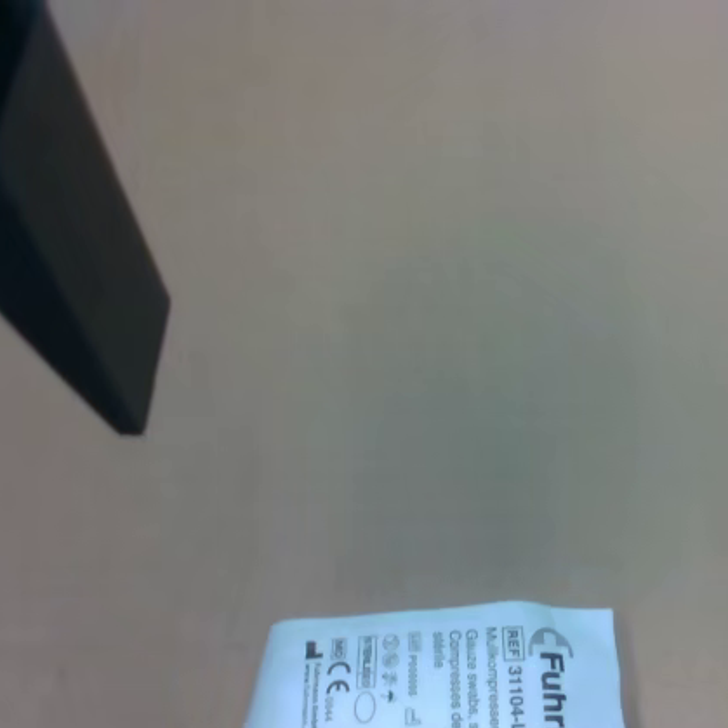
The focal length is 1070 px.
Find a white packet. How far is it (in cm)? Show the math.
Location: (457, 720)
Opposite edges: (247, 718), (622, 718)
Size in the image = 622 - 247 = 375 px
Real size ~ 7.8 cm
Depth = focal length * real size / size in the image = 1070 * 7.8 / 375 = 22.3 cm
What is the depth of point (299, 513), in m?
0.273
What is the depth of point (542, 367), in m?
0.302
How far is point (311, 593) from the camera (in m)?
0.263
